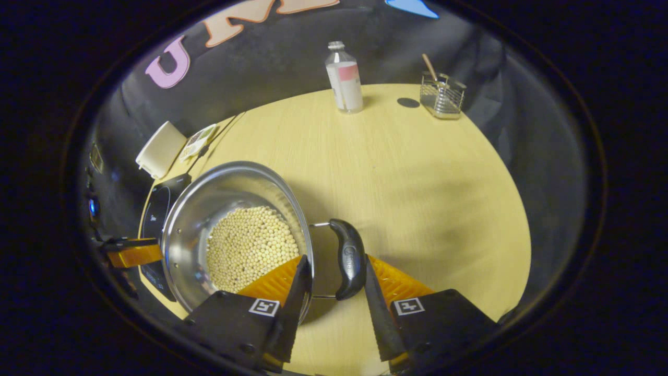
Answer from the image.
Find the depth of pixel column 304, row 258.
133 mm

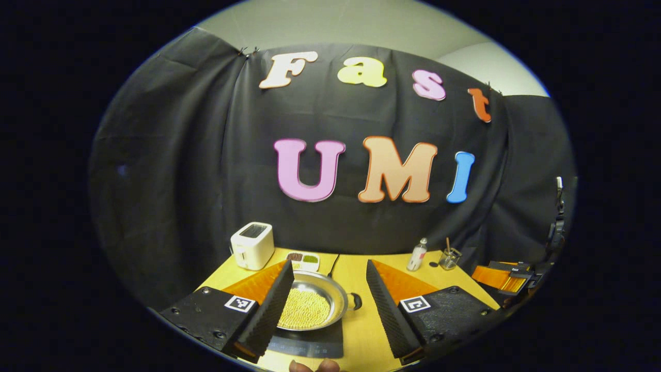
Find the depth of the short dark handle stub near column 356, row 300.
400 mm

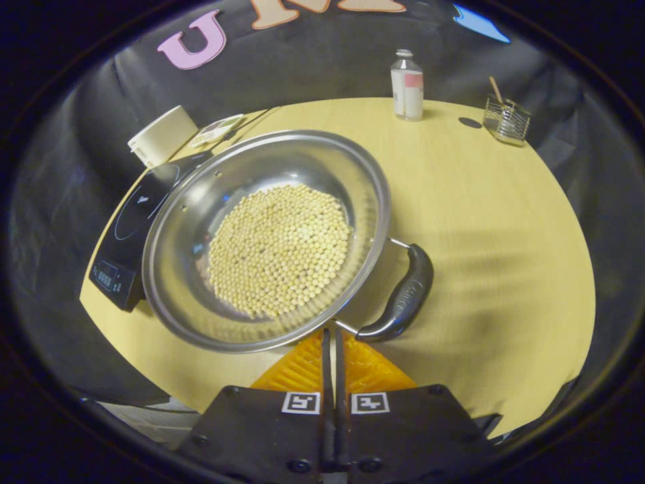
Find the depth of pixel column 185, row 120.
502 mm

